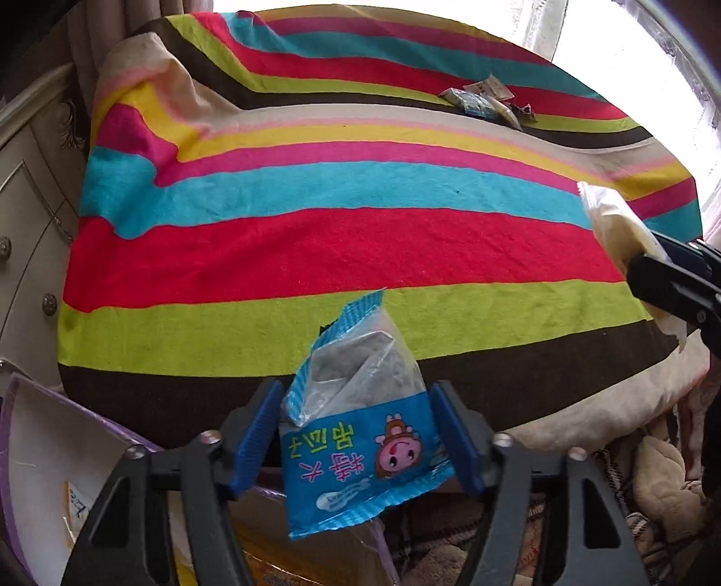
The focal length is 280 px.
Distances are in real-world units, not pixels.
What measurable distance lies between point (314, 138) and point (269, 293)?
184 millimetres

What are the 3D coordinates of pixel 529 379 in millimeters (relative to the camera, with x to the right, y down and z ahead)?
(94, 38, 126)

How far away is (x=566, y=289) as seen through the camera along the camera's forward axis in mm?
158

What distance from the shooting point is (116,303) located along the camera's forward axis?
5.22 inches

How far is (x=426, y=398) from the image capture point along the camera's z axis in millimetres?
103

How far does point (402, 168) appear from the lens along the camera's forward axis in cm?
21.0

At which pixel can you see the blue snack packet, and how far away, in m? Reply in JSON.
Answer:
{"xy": [361, 451], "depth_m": 0.091}

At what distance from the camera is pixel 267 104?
11.41 inches

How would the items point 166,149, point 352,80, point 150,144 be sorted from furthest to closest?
1. point 352,80
2. point 166,149
3. point 150,144

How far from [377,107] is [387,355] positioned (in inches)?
13.37

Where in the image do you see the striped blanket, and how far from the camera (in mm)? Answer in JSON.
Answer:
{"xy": [316, 253], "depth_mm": 158}

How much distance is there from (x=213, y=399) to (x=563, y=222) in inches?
11.97

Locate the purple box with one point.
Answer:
(27, 451)

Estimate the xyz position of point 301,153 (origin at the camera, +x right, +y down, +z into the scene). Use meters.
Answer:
(-0.048, -0.139, 0.217)

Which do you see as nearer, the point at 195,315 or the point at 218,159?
the point at 195,315

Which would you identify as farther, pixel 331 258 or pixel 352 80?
pixel 352 80

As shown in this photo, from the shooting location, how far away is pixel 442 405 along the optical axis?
0.09 metres

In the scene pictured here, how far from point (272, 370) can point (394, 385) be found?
0.06 m

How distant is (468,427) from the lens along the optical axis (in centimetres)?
7.8

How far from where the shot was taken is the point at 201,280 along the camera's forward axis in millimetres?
145
